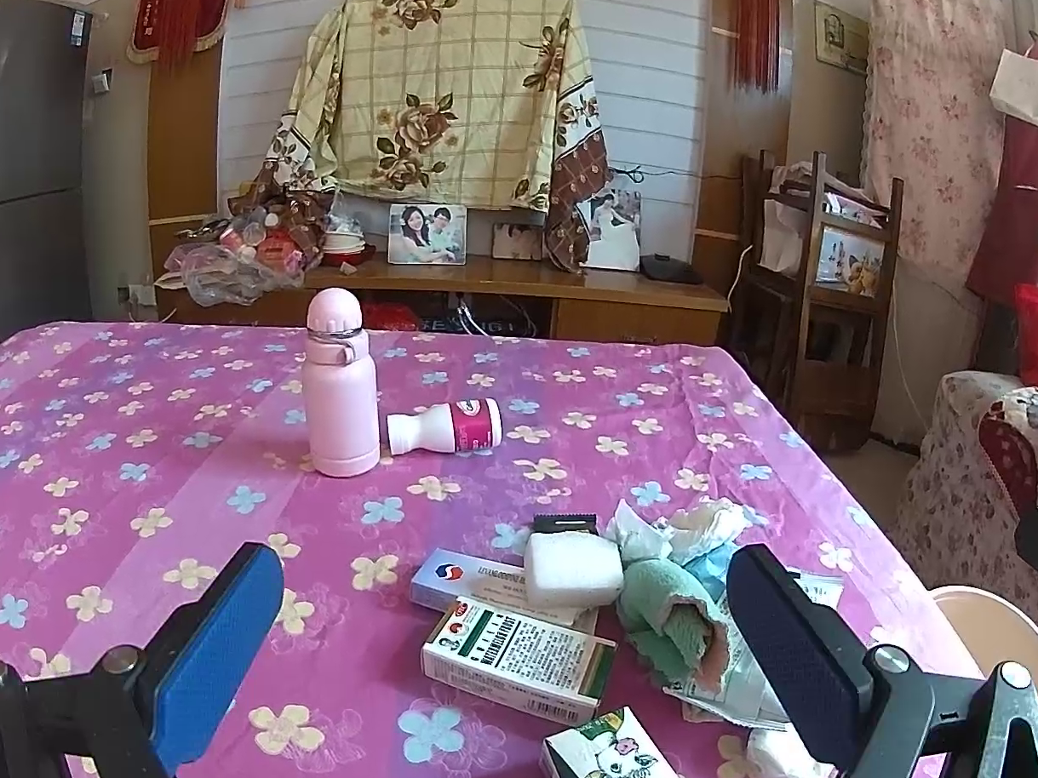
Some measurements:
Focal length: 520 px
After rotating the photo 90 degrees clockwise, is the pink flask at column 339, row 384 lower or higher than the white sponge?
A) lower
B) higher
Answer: B
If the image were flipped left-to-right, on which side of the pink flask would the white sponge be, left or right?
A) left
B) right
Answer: A
